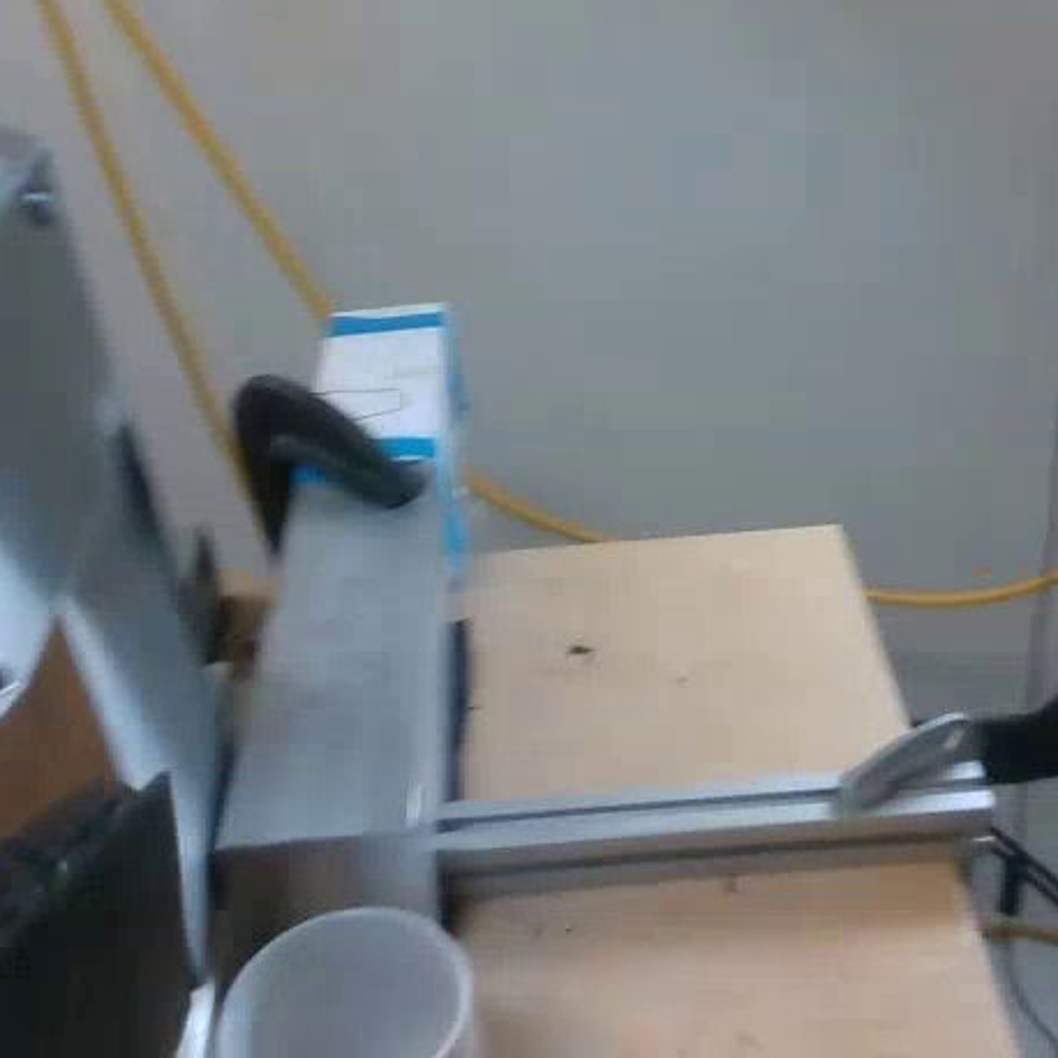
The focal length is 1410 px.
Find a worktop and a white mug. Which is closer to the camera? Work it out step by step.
Worktop: pixel (701, 641), depth ≈ 76.0 cm
White mug: pixel (345, 989), depth ≈ 49.9 cm
Depths: 49.9 < 76.0
Answer: white mug
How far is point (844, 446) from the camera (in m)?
1.33
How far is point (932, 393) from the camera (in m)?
1.30
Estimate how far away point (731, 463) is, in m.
1.34
